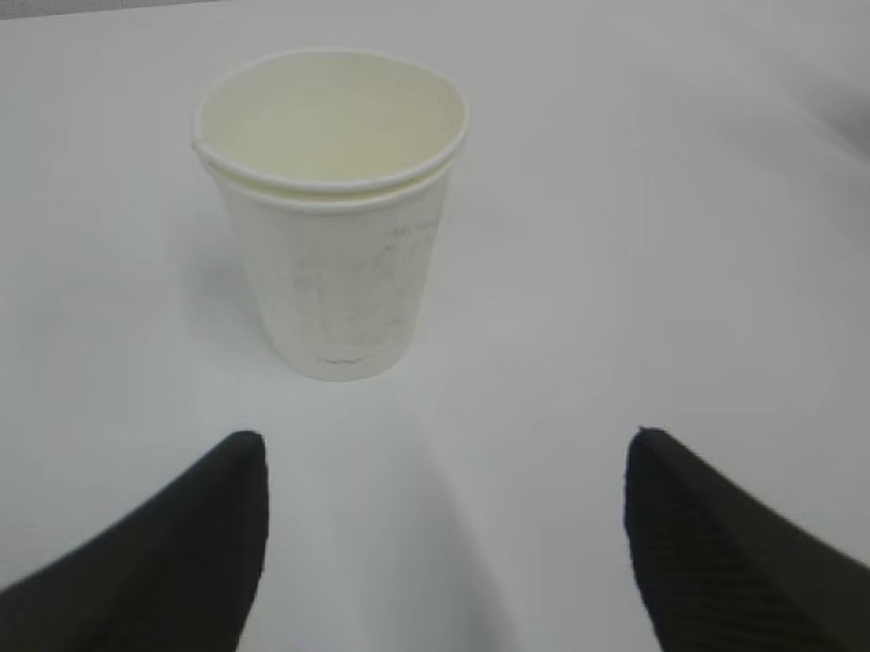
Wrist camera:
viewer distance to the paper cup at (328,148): 22 cm
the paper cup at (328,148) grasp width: 6 cm
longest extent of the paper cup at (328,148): 9 cm
